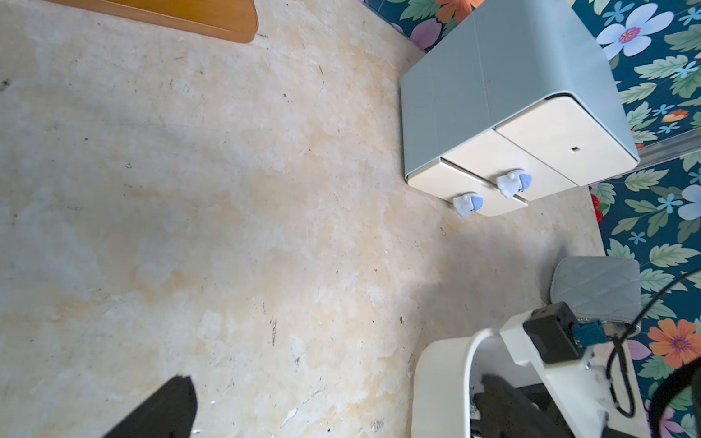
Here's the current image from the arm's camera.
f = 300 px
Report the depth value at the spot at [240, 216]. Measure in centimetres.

About 23 centimetres from the camera.

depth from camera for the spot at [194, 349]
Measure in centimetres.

Depth: 19 centimetres.

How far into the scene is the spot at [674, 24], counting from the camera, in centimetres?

Its depth is about 46 centimetres.

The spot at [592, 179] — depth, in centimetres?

That's 33 centimetres.

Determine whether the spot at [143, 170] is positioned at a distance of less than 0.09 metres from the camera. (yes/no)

no

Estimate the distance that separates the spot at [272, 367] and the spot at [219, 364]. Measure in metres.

Around 0.04 metres.

